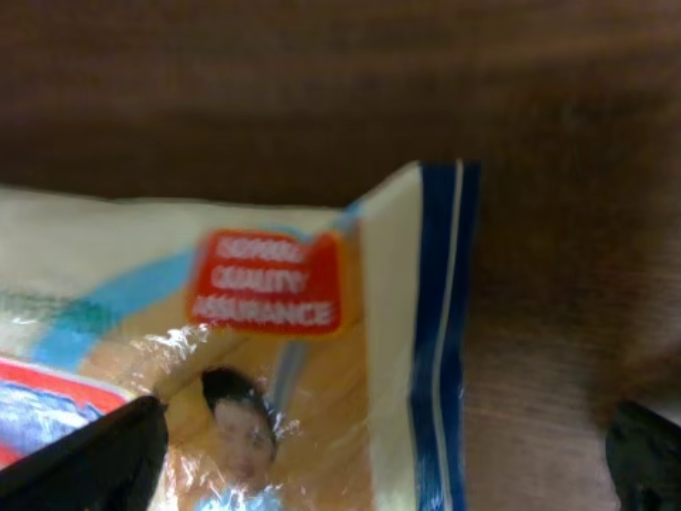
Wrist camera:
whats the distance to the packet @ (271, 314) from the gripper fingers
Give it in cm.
3.5
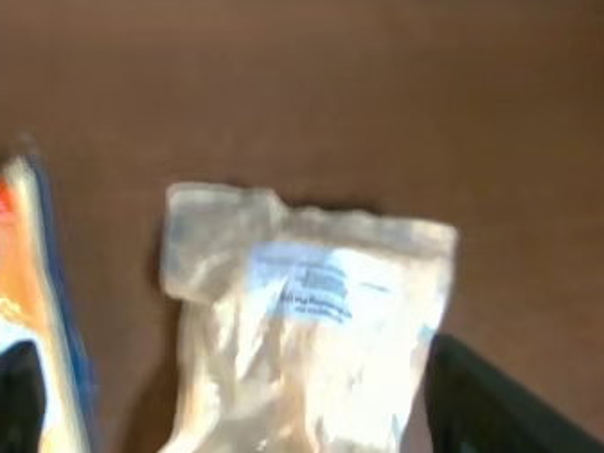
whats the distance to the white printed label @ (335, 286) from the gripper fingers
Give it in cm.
17.8
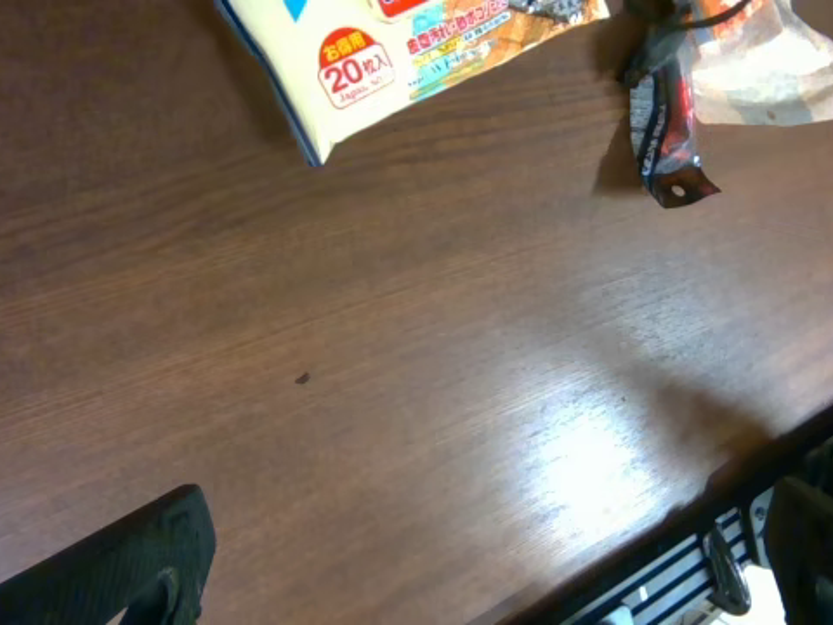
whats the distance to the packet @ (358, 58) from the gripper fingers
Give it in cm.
27.0
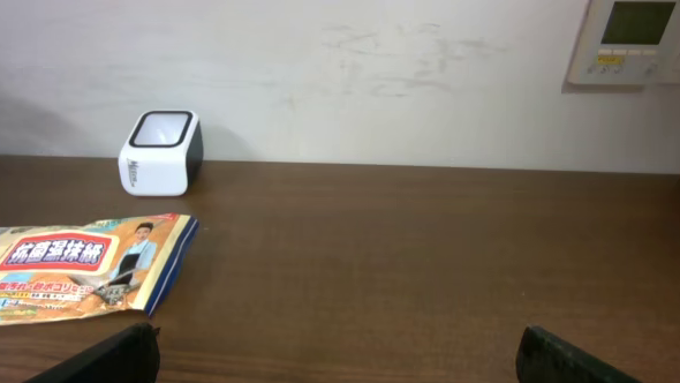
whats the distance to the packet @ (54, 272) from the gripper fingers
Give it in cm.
34.0
